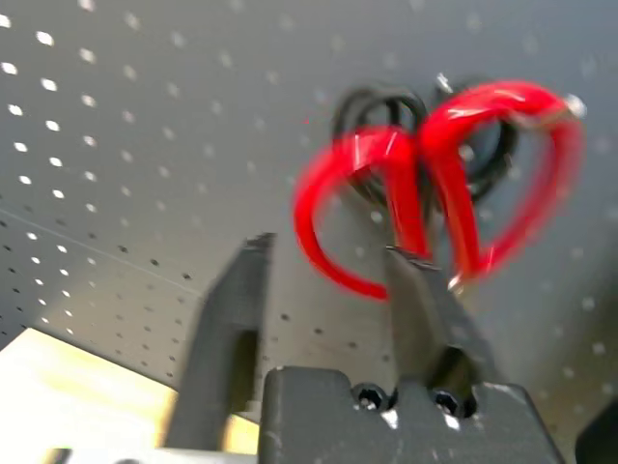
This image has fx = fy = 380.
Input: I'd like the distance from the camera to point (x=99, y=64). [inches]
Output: 7.6 in
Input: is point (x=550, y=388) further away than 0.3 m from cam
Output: No
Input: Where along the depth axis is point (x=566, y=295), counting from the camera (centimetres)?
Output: 19.6 cm
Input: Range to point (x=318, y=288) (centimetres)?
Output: 23.6 cm
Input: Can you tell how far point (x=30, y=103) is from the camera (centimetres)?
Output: 21.7 cm
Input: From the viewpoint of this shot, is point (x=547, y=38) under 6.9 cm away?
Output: No
